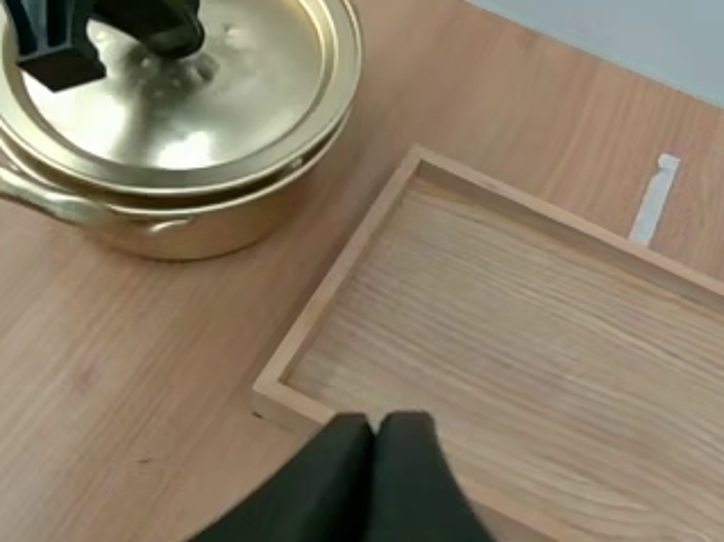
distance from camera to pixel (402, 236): 45 centimeters
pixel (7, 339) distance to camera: 42 centimeters
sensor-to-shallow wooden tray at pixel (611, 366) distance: 42 centimeters
